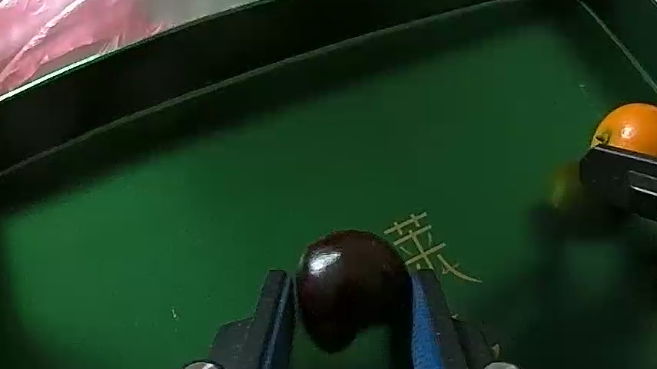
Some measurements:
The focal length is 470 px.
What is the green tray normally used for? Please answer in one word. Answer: Carrying
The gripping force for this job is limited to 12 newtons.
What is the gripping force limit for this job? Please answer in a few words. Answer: 12 newtons
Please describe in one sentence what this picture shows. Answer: A gripper holds a dark, glossy, round object over a green tray marked with a gold-coloured character, while an orange fruit-like object is visible beside a black gripper part at the right edge.
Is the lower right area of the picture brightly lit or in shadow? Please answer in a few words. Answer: It is in shadow.
Give an estimate of the distance between the dark plum at (x=352, y=294) and the green tray at (x=267, y=11). (in millimeters) Answer: 94
